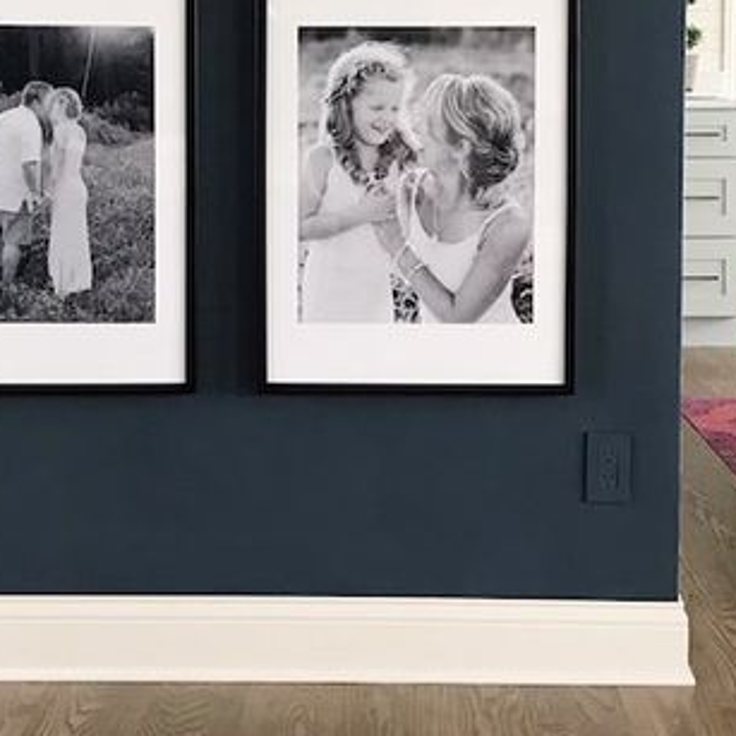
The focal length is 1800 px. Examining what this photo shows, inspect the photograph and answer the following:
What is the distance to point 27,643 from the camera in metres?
3.16

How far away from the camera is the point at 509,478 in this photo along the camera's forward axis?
123 inches

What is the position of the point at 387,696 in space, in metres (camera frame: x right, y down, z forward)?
(0.03, 0.55, 3.08)

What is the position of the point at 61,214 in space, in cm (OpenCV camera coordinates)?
(-52, -26, 304)

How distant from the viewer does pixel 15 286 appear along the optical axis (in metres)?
3.06

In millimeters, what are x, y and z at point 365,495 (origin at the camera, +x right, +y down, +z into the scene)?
(-4, 217, 3132)

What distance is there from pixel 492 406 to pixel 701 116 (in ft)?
13.2

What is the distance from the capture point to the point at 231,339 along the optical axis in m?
3.10

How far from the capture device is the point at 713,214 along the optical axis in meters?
6.85

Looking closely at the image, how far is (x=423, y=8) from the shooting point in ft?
9.74

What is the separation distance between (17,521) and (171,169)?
2.20ft

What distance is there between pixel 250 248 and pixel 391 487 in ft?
1.57

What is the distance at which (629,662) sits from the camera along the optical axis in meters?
3.14

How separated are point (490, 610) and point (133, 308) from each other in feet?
2.63

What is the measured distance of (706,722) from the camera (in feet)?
9.70

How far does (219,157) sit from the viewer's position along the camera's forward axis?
3056 mm

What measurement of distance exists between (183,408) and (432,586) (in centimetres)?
53

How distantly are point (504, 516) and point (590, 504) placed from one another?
5.9 inches
